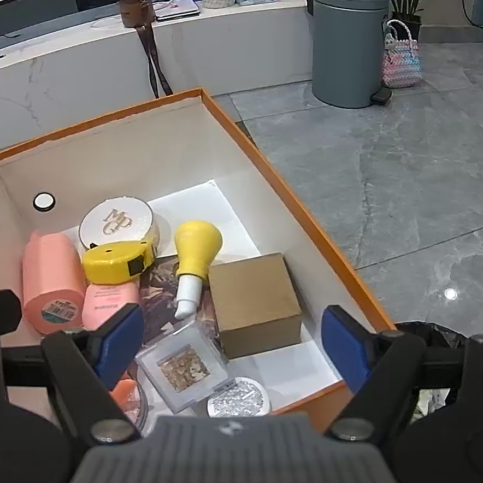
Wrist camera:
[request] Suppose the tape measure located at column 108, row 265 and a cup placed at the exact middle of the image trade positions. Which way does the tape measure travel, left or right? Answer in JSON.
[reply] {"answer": "right"}
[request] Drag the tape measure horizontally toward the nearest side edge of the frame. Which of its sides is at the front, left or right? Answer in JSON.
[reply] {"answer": "left"}
